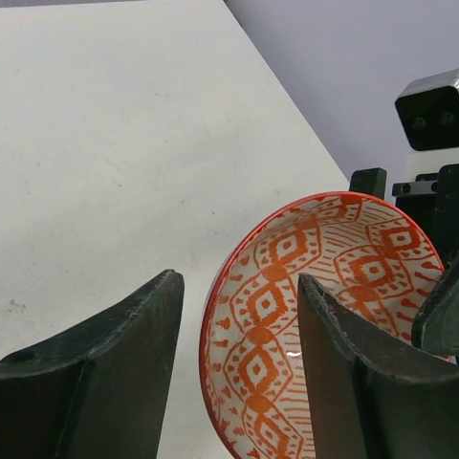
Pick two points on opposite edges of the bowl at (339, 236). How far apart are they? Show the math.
Physical span ≈ 11.0 cm
Edges: (214, 425), (394, 207)
Apparent span = √((394 − 214)² + (425 − 207)²) = 283 px
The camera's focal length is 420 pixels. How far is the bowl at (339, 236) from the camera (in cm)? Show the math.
Depth = focal length × physical span / apparent span = 420 × 11.0 / 283 = 16.3 cm
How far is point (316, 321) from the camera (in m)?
0.10
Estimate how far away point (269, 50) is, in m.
0.83
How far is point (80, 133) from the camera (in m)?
0.51
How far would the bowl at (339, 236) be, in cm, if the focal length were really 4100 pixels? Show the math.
Depth = focal length × physical span / apparent span = 4100 × 11.0 / 283 = 159.4 cm
